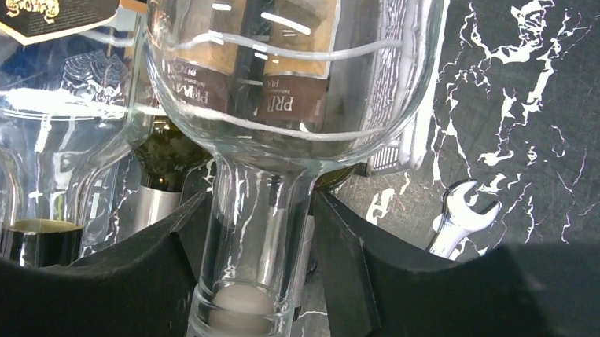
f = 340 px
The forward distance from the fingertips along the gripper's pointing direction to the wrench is 3 cm.
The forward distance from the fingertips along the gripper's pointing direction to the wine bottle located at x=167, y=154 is 6 cm.
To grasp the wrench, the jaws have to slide right.
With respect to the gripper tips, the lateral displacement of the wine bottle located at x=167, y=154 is 6 cm to the left.
